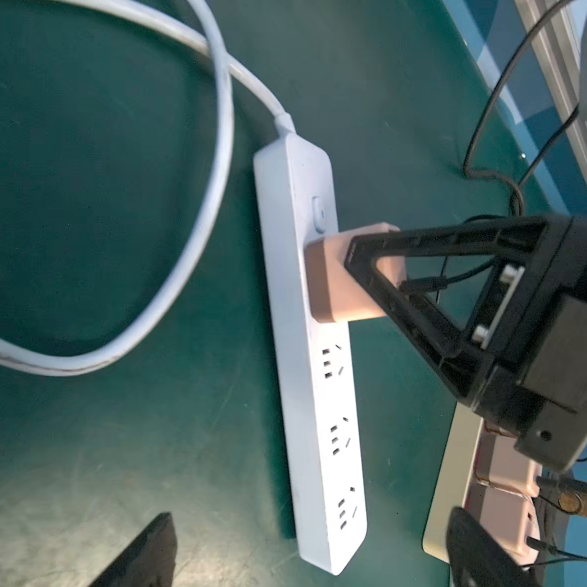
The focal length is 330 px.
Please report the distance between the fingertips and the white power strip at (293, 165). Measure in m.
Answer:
0.15 metres
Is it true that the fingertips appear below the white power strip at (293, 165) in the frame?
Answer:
yes
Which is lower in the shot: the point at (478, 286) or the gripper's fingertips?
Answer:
the gripper's fingertips
